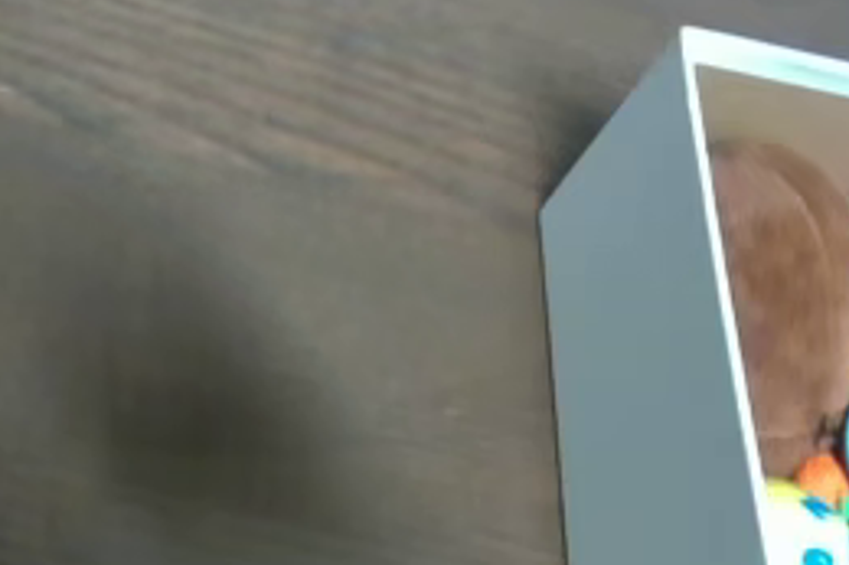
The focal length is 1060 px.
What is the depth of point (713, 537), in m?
0.262
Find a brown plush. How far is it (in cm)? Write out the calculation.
Location: (788, 220)
Opposite edges: (775, 146), (825, 446)
Size in the image = √((825 − 775)² + (446 − 146)²) = 304 px
Physical size ≈ 9.3 cm
Distance from the camera = focal length × physical size ÷ size in the image = 1060 × 9.3 ÷ 304 = 32.4 cm
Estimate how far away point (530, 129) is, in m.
0.428
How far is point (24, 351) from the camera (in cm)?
33.5
